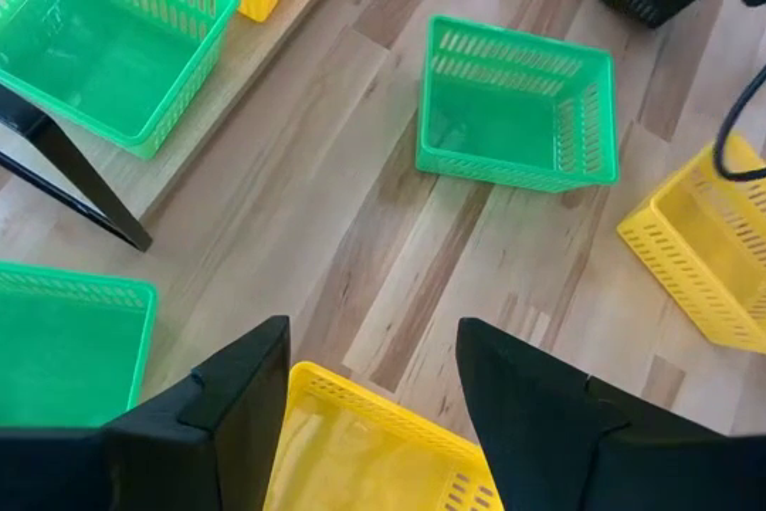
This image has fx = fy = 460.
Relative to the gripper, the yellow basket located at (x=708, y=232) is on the right.
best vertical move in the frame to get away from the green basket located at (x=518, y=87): down
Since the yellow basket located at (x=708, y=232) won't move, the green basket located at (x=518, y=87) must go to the right in the image to meet it.
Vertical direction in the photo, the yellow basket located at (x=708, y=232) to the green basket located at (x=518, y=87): up.
